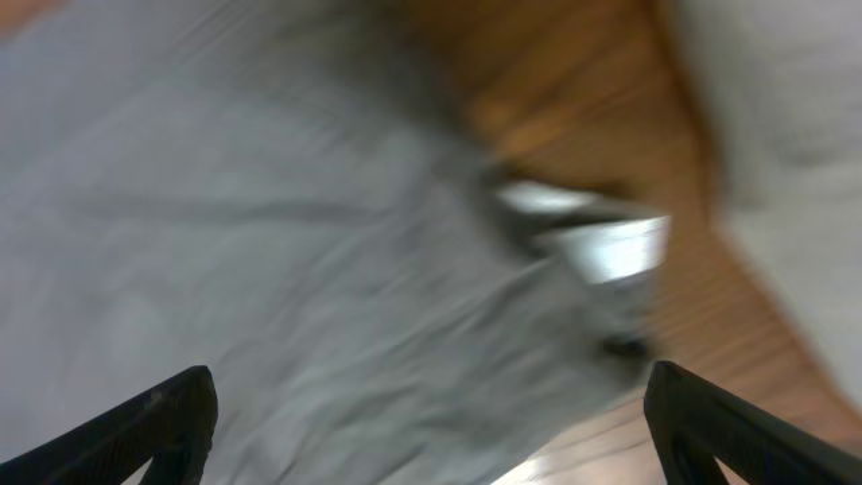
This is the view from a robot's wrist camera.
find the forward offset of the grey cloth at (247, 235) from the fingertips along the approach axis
About 13.1cm, forward only.

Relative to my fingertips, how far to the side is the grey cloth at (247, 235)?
Looks like 9.3cm to the left.

